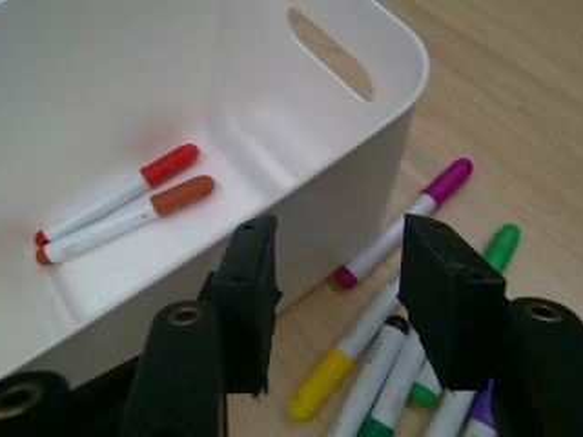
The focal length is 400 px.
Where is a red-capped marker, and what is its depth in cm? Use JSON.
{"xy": [170, 164], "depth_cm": 30.3}
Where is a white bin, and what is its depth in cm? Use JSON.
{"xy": [71, 86], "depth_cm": 24.4}
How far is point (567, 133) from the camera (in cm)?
31.4
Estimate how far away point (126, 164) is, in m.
0.30
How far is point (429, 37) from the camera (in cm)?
37.3
